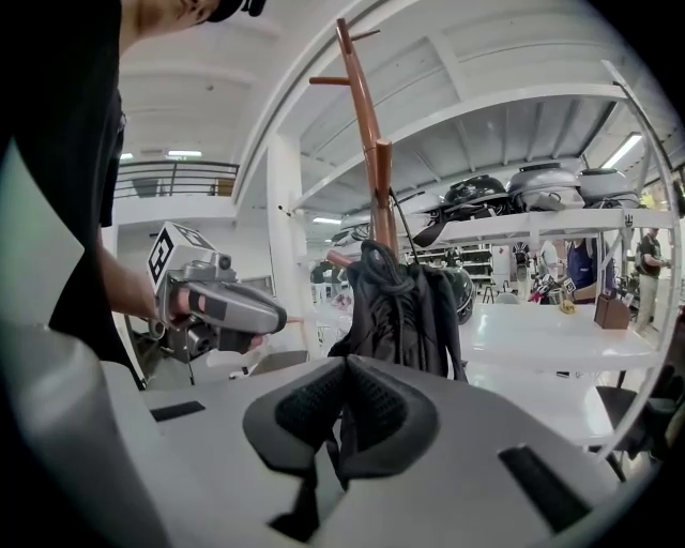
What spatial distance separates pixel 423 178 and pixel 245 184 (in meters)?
2.655

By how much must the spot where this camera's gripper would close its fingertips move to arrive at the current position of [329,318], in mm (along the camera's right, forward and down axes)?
(-96, 1009, 249)

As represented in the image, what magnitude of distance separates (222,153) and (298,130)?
3.720 meters

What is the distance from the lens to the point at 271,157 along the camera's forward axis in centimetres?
130.0

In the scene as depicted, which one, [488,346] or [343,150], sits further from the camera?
[343,150]

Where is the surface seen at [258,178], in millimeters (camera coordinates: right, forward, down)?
(-1212, 1949, -1386)

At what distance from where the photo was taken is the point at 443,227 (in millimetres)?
472

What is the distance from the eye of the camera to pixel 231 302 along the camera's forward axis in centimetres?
13.1

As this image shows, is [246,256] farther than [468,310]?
Yes

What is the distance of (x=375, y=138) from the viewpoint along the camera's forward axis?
0.216 meters

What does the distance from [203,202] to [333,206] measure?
3.444 m

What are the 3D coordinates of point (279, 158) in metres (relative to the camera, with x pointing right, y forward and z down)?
(-0.595, 1.264, -1.088)

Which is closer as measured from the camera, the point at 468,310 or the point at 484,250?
the point at 468,310

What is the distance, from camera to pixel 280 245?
1.318 m

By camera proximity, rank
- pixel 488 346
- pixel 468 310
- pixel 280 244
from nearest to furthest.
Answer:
pixel 488 346 < pixel 468 310 < pixel 280 244

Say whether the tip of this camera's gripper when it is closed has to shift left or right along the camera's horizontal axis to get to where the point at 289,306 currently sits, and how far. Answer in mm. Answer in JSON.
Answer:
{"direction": "left", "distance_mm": 473}

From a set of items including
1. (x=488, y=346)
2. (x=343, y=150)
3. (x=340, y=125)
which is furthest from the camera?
(x=343, y=150)

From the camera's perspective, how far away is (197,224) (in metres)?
2.963

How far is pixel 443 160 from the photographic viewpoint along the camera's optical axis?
72.0 cm

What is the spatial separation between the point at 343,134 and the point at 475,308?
90.09 inches

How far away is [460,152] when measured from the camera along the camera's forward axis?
24.84 inches

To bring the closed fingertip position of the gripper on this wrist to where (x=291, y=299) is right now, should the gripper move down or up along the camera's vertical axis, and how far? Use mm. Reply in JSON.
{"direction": "down", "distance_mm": 155}

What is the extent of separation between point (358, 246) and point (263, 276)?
13.909ft

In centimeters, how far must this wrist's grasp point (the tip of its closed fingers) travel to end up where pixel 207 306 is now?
12.9

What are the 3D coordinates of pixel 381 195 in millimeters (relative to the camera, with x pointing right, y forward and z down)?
(52, 208, -111)

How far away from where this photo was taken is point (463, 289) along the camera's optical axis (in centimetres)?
68.2

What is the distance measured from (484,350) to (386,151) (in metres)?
0.692
